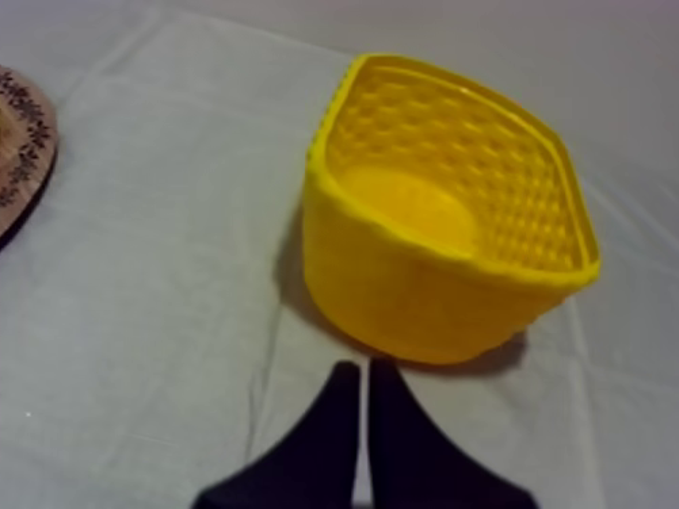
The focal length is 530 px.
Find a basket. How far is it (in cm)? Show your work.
Position in the image: (442, 278)
Edges: (307, 161), (582, 289)
Size in the image = sqrt((582 - 307)**2 + (289 - 161)**2) = 303 px
Real size ~ 15.9 cm
Distance = focal length * real size / size in the image = 530 * 15.9 / 303 = 27.8 cm
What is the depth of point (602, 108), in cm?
63.8
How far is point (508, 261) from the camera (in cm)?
39.3
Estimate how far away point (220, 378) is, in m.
0.278
